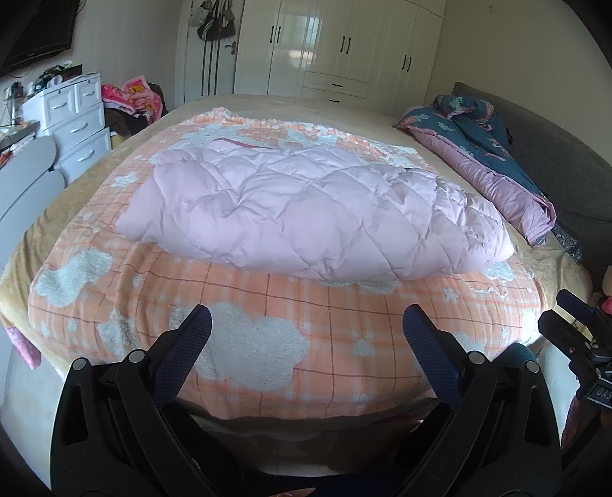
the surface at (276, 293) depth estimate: 10.8 in
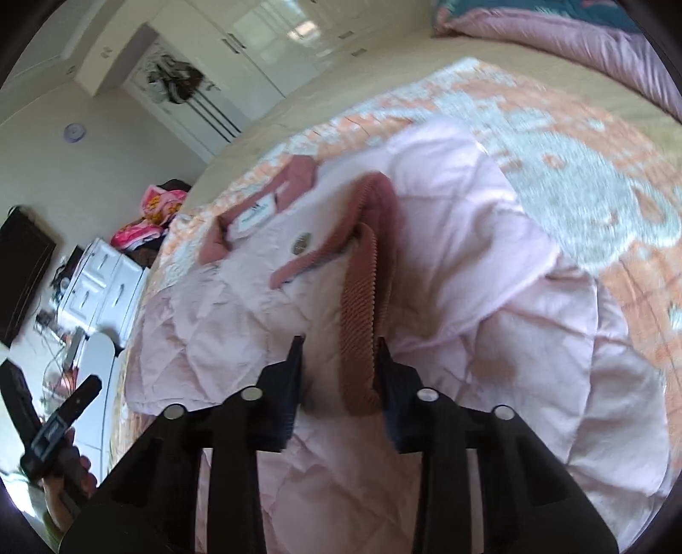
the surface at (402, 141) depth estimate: 8.2 in
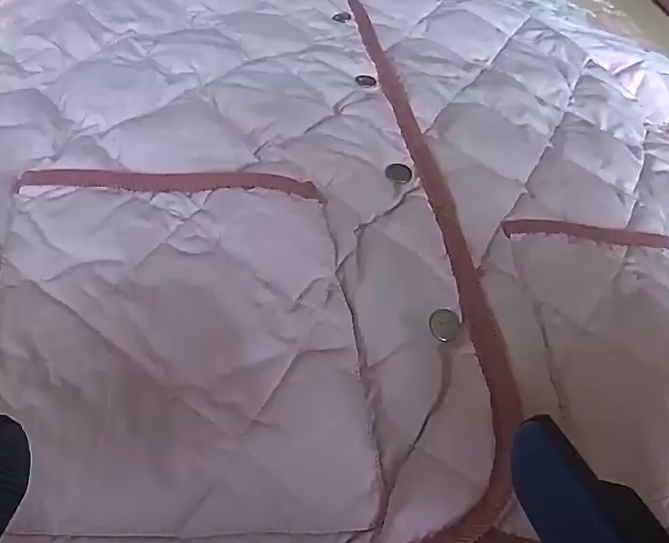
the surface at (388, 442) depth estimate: 8.7 in
